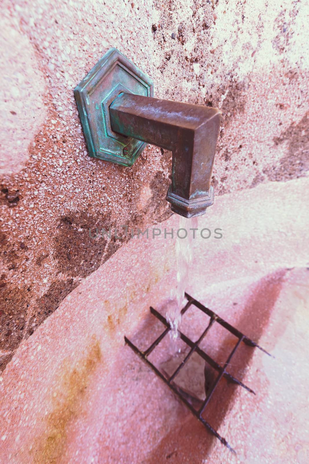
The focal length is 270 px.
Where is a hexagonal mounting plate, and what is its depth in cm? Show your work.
Pixel: (101, 101)
Opposite edges: (106, 160), (113, 48)
Size in pixels = √((113 - 106)² + (160 - 48)²) = 112 px
True size ≈ 10.9 cm
Depth = focal length × true size / size in pixels = 270 × 10.9 / 112 = 26.3 cm
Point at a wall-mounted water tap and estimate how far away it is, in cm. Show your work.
Pixel: (152, 124)
Opposite edges: (86, 76), (213, 189)
Size in pixels = √((213 - 86)² + (189 - 76)²) = 170 px
True size ≈ 15.1 cm
Depth = focal length × true size / size in pixels = 270 × 15.1 / 170 = 24.0 cm
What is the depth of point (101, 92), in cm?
25.8
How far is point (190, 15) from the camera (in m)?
0.30
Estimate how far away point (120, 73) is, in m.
0.27
